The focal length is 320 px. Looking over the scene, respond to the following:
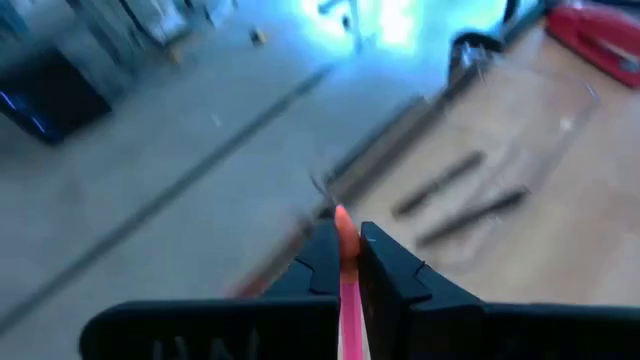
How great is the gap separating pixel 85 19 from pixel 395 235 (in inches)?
129.03

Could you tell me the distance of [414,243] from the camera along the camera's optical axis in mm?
365

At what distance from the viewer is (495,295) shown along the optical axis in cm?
31.4

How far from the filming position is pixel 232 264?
4.940 feet

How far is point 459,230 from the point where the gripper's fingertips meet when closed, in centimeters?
29.4

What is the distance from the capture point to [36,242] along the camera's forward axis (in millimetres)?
1893

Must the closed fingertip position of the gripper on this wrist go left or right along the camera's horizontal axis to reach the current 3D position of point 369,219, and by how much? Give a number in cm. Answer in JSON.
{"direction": "right", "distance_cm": 4.7}

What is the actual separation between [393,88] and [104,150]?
2.086 m

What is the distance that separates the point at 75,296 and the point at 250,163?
109.3 cm

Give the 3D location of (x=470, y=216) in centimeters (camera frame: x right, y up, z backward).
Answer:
(16.8, -3.8, -36.7)

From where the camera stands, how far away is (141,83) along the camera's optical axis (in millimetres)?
2835

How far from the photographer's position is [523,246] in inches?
13.28

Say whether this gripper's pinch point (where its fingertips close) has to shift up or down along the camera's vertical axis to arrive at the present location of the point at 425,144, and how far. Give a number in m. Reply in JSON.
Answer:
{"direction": "up", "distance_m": 0.073}

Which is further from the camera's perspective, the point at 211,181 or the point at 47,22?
the point at 47,22

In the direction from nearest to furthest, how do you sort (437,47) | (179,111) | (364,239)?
(364,239), (437,47), (179,111)

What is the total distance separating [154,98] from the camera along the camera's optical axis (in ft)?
8.615

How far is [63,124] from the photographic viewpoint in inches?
100.21

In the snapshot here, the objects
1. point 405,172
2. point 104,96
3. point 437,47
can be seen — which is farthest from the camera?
point 104,96

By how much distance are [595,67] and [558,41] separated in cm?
8.4

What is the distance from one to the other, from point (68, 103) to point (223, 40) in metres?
1.358

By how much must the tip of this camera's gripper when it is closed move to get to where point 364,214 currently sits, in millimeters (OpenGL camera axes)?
(41, -20, -293)

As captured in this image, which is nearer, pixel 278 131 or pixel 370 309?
pixel 370 309

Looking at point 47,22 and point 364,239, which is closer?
point 364,239

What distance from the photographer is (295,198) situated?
5.483ft

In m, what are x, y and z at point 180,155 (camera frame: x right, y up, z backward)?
(-0.925, 0.180, -2.098)

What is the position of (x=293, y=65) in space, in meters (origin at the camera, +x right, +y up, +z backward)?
(-0.224, 0.899, -2.470)

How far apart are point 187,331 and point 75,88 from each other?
126.75 inches
